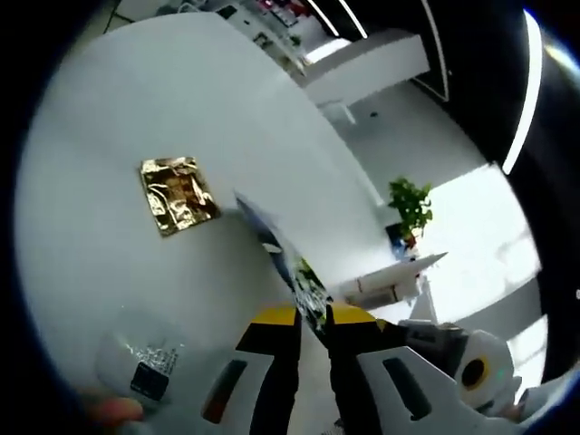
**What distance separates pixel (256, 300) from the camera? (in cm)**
15.8 centimeters

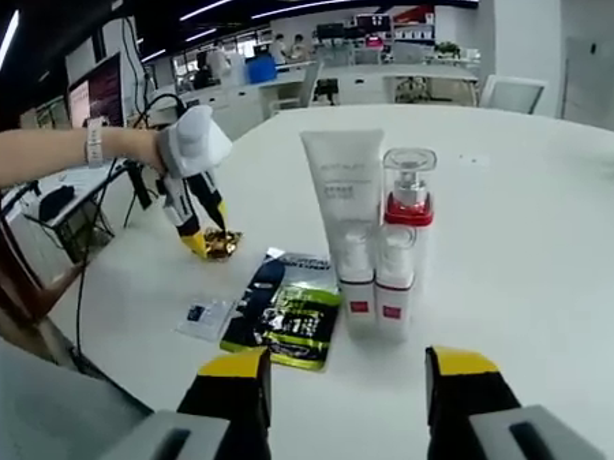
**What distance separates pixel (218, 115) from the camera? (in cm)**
282.9 centimeters

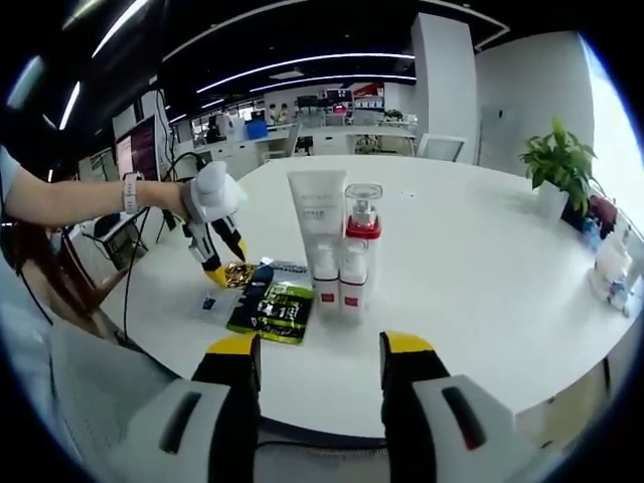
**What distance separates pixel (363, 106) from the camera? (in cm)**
467.9 centimeters

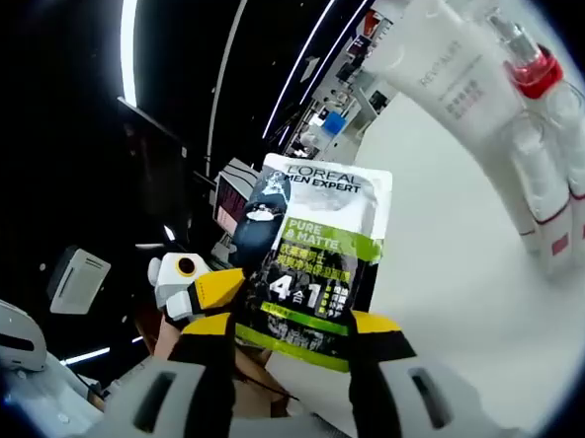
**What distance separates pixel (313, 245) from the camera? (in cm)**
12.5 centimeters

